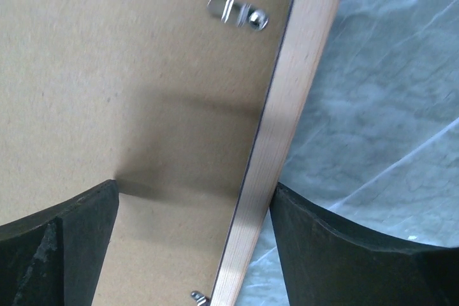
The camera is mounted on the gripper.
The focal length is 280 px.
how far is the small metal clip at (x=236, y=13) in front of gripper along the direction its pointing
about 34 millimetres
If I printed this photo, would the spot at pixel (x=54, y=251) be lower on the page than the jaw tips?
yes
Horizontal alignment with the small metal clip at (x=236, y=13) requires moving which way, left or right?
right
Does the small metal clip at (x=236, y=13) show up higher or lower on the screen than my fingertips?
higher
